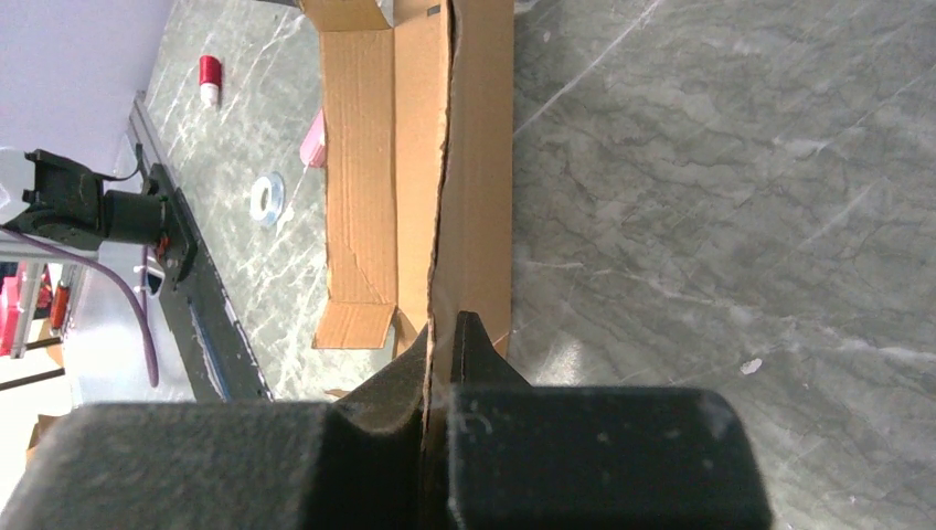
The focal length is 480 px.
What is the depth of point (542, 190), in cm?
24.8
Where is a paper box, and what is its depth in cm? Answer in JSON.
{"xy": [417, 76], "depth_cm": 28.5}
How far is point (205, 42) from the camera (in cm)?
58.3
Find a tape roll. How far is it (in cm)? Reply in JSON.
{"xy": [267, 192], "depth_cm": 43.9}
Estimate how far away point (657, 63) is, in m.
0.214
